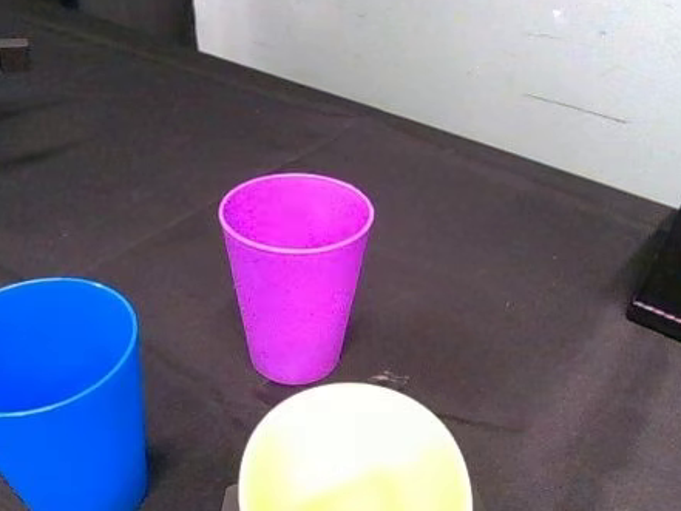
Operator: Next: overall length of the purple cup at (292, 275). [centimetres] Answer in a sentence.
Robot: The longest measurement of the purple cup at (292, 275) is around 9.4 centimetres.
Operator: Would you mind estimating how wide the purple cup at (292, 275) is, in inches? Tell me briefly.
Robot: The purple cup at (292, 275) is roughly 2.1 inches across.
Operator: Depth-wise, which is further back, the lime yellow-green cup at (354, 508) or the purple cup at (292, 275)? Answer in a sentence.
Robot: For the lime yellow-green cup at (354, 508) versus the purple cup at (292, 275), the deeper object is the purple cup.
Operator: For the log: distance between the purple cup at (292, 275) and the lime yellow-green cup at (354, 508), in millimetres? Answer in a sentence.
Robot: The lime yellow-green cup at (354, 508) lies at a distance from the purple cup at (292, 275) of about 92 millimetres.
